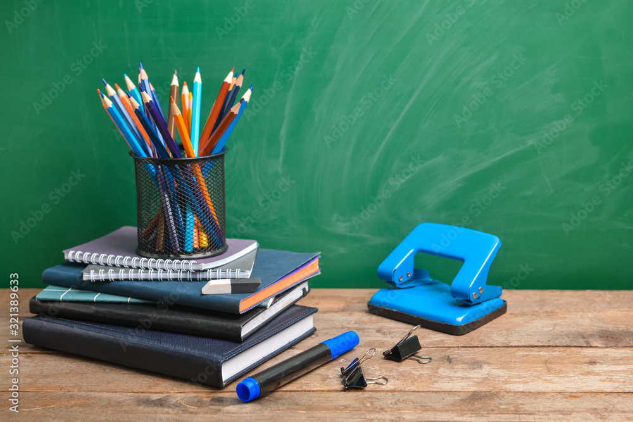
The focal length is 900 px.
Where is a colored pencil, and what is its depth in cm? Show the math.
Location: (191, 155)
Opposite edges: (169, 98), (216, 221)
Size in the image = √((216 − 169)² + (221 − 98)²) = 132 px
Real size ≈ 12.2 cm
Depth = focal length × real size / size in the image = 900 × 12.2 / 132 = 83.2 cm
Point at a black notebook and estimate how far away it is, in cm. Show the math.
Location: (171, 345)
Opposite edges: (25, 340), (311, 333)
Size in the image = √((311 − 25)² + (340 − 333)²) = 286 px
Real size ≈ 25.2 cm
Depth = focal length × real size / size in the image = 900 × 25.2 / 286 = 79.3 cm
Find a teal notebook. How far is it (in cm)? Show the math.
Location: (82, 295)
Opposite edges: (38, 293), (153, 302)
Size in the image = √((153 − 38)² + (302 − 293)²) = 115 px
Real size ≈ 10.8 cm
Depth = focal length × real size / size in the image = 900 × 10.8 / 115 = 84.5 cm
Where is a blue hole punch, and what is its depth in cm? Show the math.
Location: (437, 293)
Opposite edges: (373, 295), (487, 274)
Size in the image = √((487 − 373)² + (295 − 274)²) = 116 px
Real size ≈ 11.7 cm
Depth = focal length × real size / size in the image = 900 × 11.7 / 116 = 90.8 cm
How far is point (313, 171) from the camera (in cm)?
97.9
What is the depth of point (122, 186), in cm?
99.7
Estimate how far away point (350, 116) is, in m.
0.962
